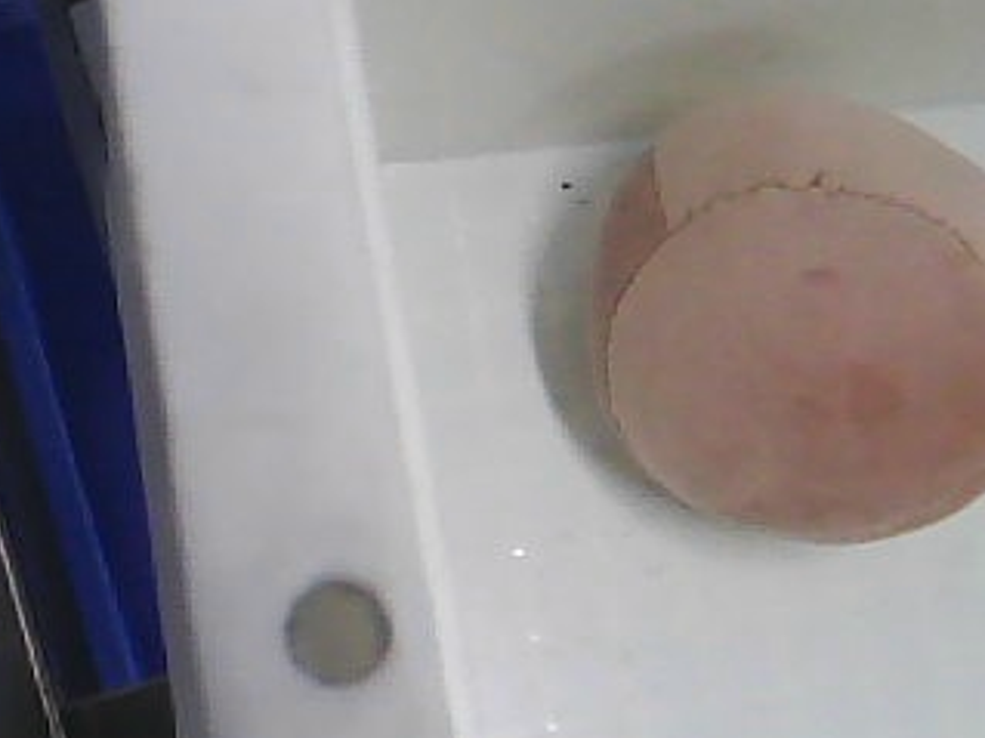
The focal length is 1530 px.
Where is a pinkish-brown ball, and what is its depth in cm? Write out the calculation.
Pixel: (825, 294)
Edge pixels: (768, 526), (883, 115)
Size in pixels = √((883 − 768)² + (526 − 115)²) = 427 px
Actual size ≈ 8.1 cm
Distance from the camera = focal length × actual size / size in pixels = 1530 × 8.1 / 427 = 29.0 cm
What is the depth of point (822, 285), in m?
0.280
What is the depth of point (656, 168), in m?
0.291
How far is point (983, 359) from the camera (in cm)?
29.3
